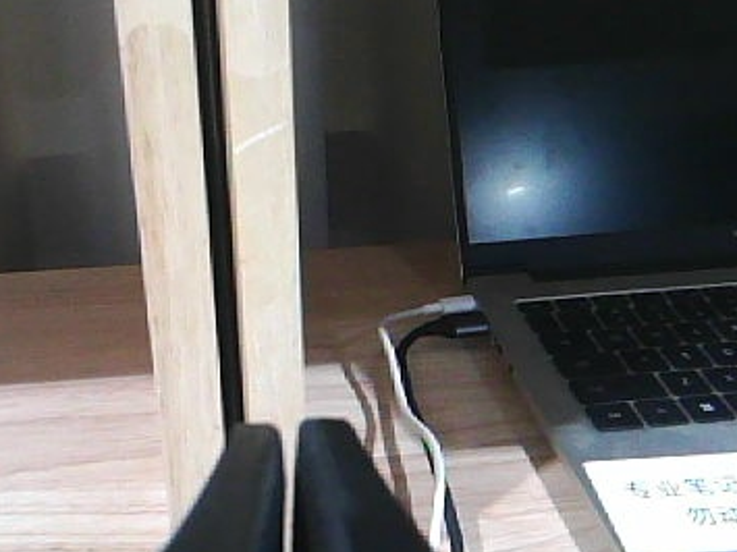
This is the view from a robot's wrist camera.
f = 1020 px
The scene depth at point x=414, y=436 is 436 millimetres.
The distance between the lens and point x=609, y=148 is 545 millimetres.
Comparing how far point x=343, y=102 and point x=239, y=521 are from the camera, the nearer is point x=239, y=521.
Point x=441, y=308 sits 514 millimetres from the camera.
Given point x=735, y=333 and point x=351, y=528, the farther one from the lens is point x=735, y=333.
